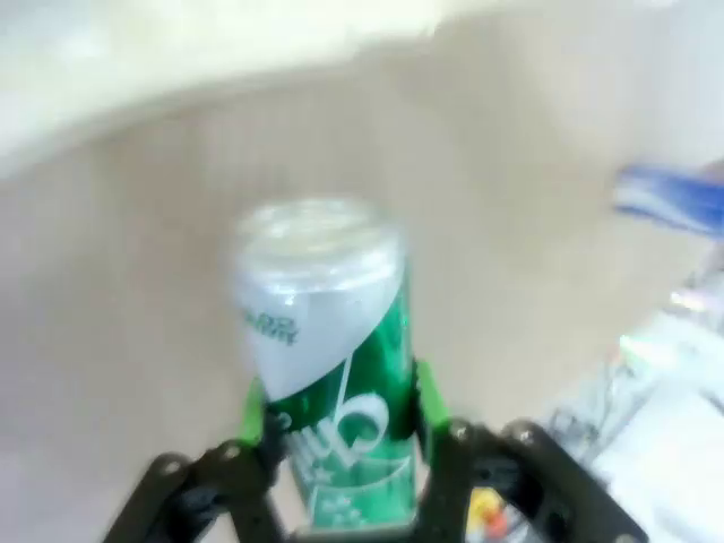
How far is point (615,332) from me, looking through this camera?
42.4 cm
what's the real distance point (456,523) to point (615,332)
44.9 cm
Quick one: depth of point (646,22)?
30.6 cm
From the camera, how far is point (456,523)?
7.6 cm
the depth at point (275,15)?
17.3 cm
